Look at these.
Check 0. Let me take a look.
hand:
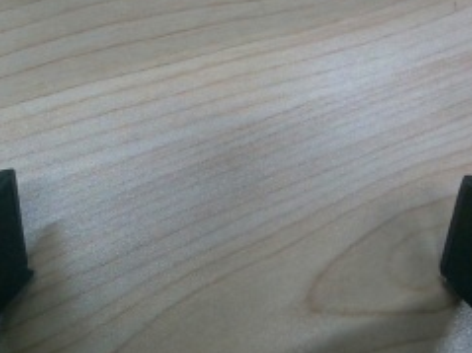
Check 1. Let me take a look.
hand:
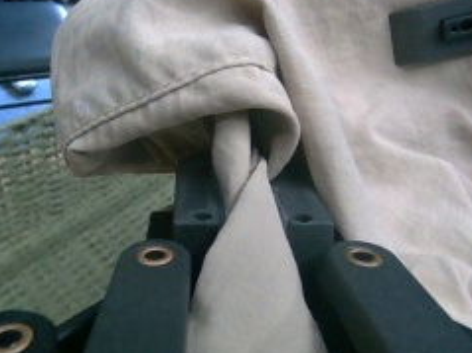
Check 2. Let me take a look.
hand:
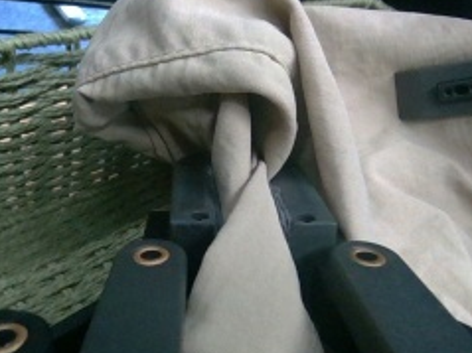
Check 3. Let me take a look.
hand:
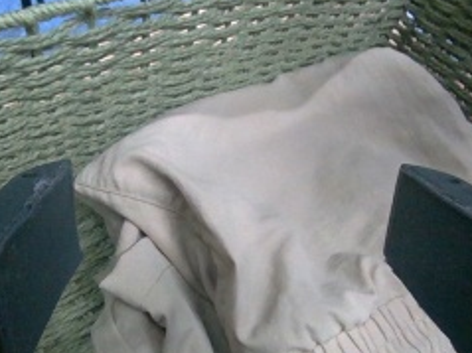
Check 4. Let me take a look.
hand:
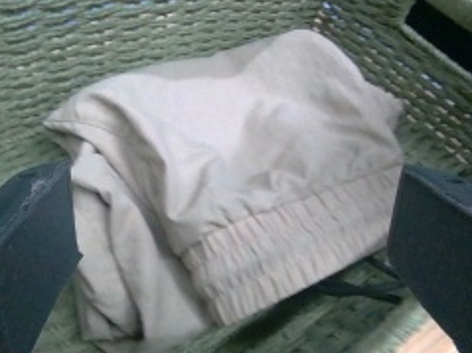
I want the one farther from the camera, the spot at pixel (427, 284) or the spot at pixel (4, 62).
the spot at pixel (4, 62)
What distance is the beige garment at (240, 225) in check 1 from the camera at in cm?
about 8.2 cm
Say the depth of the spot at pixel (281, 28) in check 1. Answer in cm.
about 9.9 cm
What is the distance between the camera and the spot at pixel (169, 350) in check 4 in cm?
about 23.7 cm
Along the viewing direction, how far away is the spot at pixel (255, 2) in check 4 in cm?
about 37.5 cm
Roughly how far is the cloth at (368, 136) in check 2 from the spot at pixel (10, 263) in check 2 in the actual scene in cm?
about 19.6 cm
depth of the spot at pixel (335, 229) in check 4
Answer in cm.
about 27.3 cm
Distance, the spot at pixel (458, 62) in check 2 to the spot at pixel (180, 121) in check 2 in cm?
about 16.0 cm
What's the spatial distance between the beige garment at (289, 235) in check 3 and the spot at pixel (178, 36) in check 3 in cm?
about 12.0 cm
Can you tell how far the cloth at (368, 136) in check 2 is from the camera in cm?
about 20.9 cm
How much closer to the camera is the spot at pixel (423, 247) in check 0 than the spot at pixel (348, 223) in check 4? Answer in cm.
18.0 cm
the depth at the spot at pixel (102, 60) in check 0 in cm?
about 11.6 cm
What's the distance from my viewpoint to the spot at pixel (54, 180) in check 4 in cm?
about 8.4 cm
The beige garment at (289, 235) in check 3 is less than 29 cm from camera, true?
yes
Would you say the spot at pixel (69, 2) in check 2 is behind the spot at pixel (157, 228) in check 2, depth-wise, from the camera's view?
yes
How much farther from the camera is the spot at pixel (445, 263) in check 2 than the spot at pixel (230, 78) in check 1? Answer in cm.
5.9 cm
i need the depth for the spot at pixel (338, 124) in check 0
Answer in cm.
about 11.3 cm
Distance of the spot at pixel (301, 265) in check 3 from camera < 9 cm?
no
